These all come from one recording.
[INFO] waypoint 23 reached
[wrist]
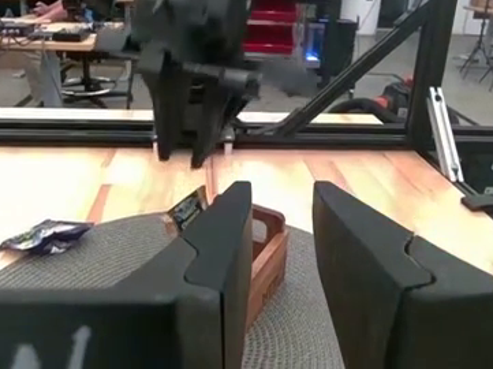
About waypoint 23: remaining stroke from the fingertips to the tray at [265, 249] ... 211 millimetres
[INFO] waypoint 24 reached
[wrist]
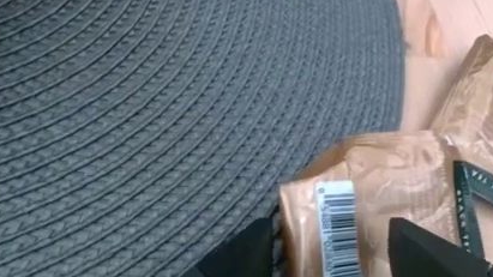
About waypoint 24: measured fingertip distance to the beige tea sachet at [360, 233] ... 9 millimetres
